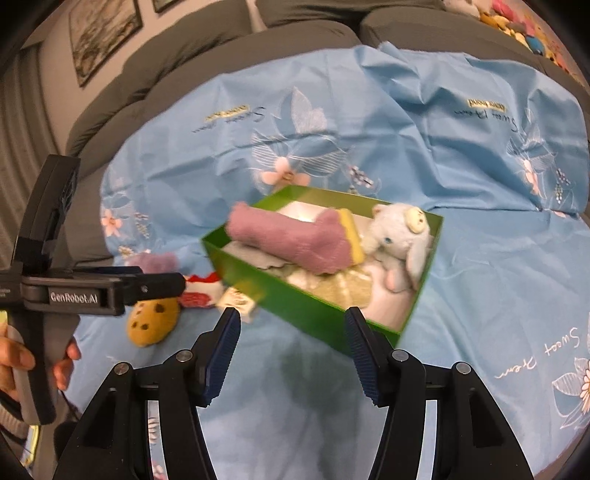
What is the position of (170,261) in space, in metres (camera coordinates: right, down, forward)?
(-0.218, 0.017, 0.361)

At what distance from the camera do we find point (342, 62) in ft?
0.947

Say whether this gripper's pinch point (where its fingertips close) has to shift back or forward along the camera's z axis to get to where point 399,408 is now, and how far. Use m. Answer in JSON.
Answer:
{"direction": "back", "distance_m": 0.081}

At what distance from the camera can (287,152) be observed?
14.36 inches

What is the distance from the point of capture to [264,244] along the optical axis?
228mm

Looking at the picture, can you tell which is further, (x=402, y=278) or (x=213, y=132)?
(x=213, y=132)

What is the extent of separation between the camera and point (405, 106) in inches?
12.87

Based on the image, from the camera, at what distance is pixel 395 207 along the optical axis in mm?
235

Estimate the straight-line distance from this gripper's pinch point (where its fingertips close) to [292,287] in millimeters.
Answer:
68

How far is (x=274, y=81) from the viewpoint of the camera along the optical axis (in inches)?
13.39

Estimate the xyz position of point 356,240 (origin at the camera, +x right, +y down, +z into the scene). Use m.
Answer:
(0.068, -0.013, 0.239)

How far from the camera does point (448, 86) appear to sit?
0.811ft

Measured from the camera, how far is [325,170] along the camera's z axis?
1.243 feet

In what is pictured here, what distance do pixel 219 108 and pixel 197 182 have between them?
0.166 m

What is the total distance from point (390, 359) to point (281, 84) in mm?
442

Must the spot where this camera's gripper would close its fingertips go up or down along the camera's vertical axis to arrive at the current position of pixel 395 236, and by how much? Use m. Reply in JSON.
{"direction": "up", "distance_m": 0.054}

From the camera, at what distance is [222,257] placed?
268 mm

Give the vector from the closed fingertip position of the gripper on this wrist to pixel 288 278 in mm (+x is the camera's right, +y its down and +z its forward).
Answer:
(-7, -6, 129)

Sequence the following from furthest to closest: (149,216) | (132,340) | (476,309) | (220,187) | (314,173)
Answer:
1. (149,216)
2. (220,187)
3. (314,173)
4. (132,340)
5. (476,309)

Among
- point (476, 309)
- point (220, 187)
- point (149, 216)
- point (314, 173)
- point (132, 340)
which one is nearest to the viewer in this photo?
point (476, 309)

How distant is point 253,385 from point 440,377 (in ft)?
0.665

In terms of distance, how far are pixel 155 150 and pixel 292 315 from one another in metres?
0.505

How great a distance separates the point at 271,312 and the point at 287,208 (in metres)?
0.213

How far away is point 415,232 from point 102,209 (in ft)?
2.641

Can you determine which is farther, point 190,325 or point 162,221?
point 162,221

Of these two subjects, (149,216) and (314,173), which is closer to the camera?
(314,173)

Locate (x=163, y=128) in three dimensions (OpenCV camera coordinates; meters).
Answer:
(-0.313, -0.299, 0.423)
